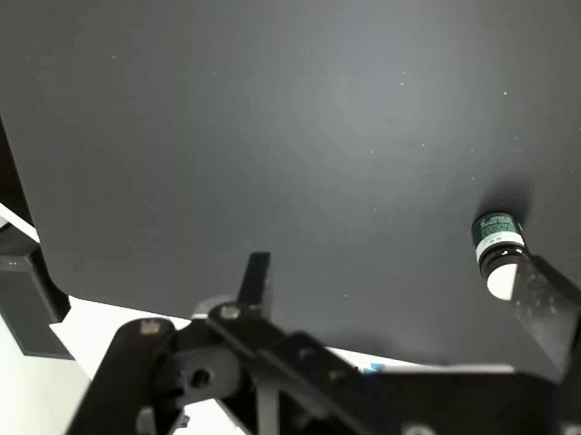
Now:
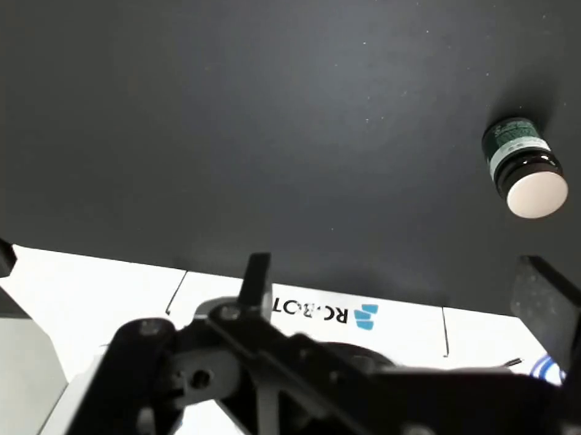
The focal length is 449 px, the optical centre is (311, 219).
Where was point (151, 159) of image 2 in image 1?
[195, 232]
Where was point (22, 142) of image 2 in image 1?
[91, 215]
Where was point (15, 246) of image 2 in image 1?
[71, 297]
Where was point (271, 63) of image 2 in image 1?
[298, 163]
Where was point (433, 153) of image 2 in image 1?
[430, 237]
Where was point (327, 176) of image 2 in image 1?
[341, 252]
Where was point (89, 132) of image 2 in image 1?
[146, 209]
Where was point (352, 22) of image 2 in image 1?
[363, 135]
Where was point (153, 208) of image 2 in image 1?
[193, 271]
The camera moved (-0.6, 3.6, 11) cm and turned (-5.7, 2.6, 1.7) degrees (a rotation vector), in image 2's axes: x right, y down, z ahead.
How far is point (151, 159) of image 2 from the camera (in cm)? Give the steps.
Same point in image 1: (195, 232)
Lens distortion: small
Without the rotation = (195, 232) rotated by (5.7, -2.6, -1.7) degrees = (173, 191)
Shift in y = 191 − 159 = 32 px
Pixels from centre = 191 − 219 = -28 px
Depth = (focal length × move down − pixels from centre × move ahead) / shift = (449 × 3.6 − (-28) × 11) / 32 = (1616.4 − (-308)) / 32 = 1924.4 / 32 = 60.1 cm
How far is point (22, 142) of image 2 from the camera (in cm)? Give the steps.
Same point in image 1: (91, 215)
Lens distortion: small
Without the rotation = (91, 215) rotated by (5.7, -2.6, -1.7) degrees = (63, 177)
Shift in x = 63 − 22 = 41 px
Pixels from centre = 63 − 311 = -248 px
Depth = (focal length × move right − pixels from centre × move ahead) / shift = (449 × (-0.6) − (-248) × 11) / 41 = (-269.4 − (-2728)) / 41 = 2458.6 / 41 = 60.0 cm
